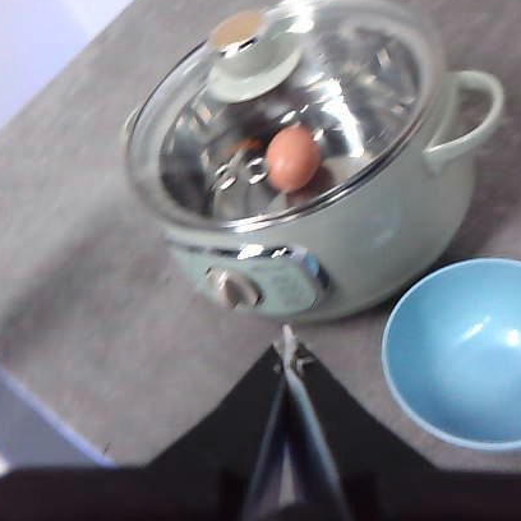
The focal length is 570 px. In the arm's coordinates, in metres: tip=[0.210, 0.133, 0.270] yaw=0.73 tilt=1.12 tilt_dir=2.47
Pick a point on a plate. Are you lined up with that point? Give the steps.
Plate: pixel (492, 350)
Spot straight below the gripper: below the picture
Offset right in the picture ≈ 0.061 m
Offset up in the picture ≈ 0.129 m
Picture right, in the arm's axes = (cos(yaw), sin(yaw)) = (cos(0.73), sin(0.73)) = (0.745, 0.667)
Picture up, in the arm's axes = (-sin(yaw), cos(yaw)) = (-0.667, 0.745)
Move = offset right · picture right + offset up · picture up = 0.061 · (0.745, 0.667) + 0.129 · (-0.667, 0.745) = (-0.041, 0.137) m
New position = tip + move = (0.210, 0.133) + (-0.041, 0.137) = (0.169, 0.270) m
Length of the move = √((-0.041)² + 0.137²) = 0.143 m
Lined up (within 0.02 m)? 0.143 ≥ 0.02, so no
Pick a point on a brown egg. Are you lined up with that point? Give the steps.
Brown egg: pixel (291, 156)
Spot straight below the gripper: below the picture
Offset right in the picture ≈ -0.052 m
Offset up in the picture ≈ 0.278 m
Picture right, in the arm's axes = (cos(yaw), sin(yaw)) = (cos(0.73), sin(0.73)) = (0.745, 0.667)
Picture up, in the arm's axes = (-sin(yaw), cos(yaw)) = (-0.667, 0.745)
Move = offset right · picture right + offset up · picture up = -0.052 · (0.745, 0.667) + 0.278 · (-0.667, 0.745) = (-0.224, 0.172) m
New position = tip + move = (0.210, 0.133) + (-0.224, 0.172) = (-0.014, 0.305) m
Length of the move = √((-0.224)² + 0.172²) = 0.282 m
Lined up (within 0.02 m)? 0.282 ≥ 0.02, so no
